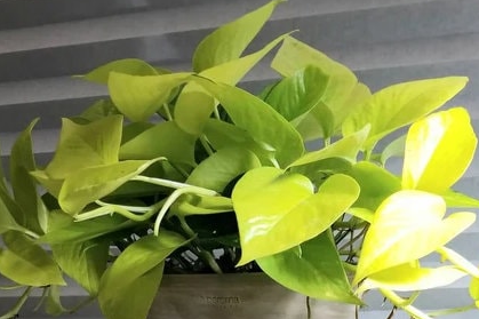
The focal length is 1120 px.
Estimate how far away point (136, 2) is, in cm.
126.7
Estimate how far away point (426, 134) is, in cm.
81.2
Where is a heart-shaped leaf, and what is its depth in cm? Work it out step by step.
Pixel: (401, 105)
Opposite edges: (343, 129), (468, 79)
Size in the image = sqrt((468 - 343)^2 + (129 - 79)^2) = 135 px
Actual size ≈ 10.5 cm
Depth = focal length * actual size / size in the image = 1120 * 10.5 / 135 = 87.1 cm
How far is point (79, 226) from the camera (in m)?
0.894
